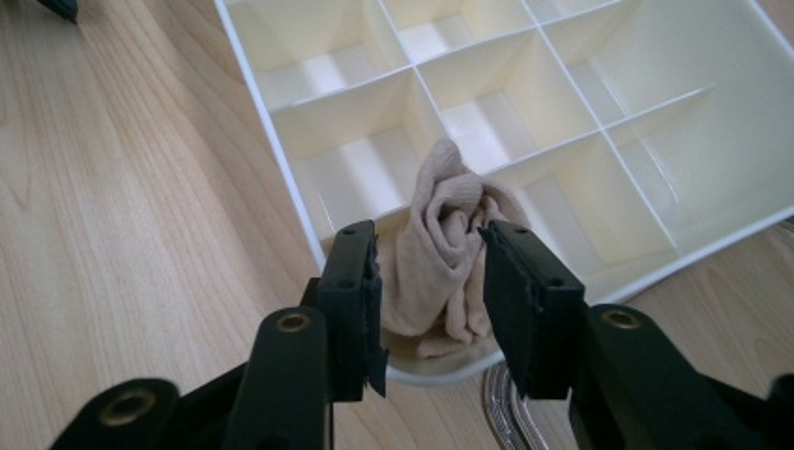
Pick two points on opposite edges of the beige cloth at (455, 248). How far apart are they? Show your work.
Real size ≈ 6.2 cm
Edge pixels: (405, 334), (494, 184)
Apparent size = sqrt((494 - 405)^2 + (334 - 184)^2) = 174 px
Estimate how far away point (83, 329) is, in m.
0.181
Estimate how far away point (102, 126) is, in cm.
20.9
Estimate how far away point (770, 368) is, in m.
0.199
